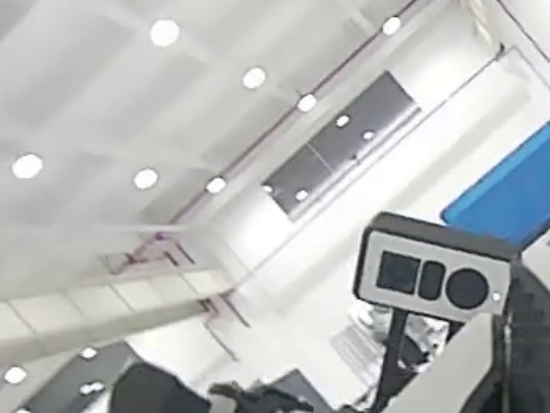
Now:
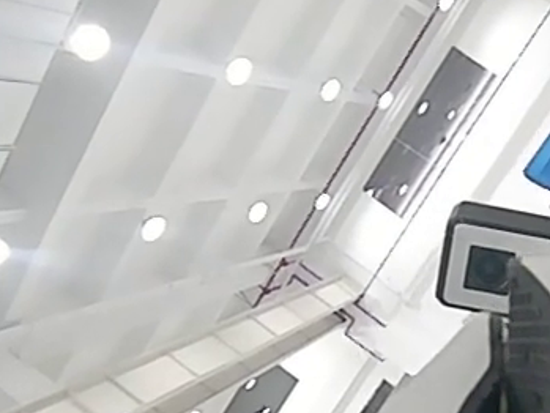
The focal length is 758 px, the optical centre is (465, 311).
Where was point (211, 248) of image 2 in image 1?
[84, 202]
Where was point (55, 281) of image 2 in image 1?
out of view
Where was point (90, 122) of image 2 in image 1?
out of view
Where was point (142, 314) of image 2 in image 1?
out of view
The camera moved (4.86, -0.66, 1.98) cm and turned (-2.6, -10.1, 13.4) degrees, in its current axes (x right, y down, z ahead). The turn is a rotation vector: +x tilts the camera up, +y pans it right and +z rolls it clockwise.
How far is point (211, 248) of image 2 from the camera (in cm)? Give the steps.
In image 1: (84, 202)
Lens distortion: too large to triangulate
Estimated depth ≈ 602.1 cm
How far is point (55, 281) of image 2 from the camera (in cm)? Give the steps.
In image 1: out of view, so can't triangulate
Estimated depth ≈ 467.2 cm
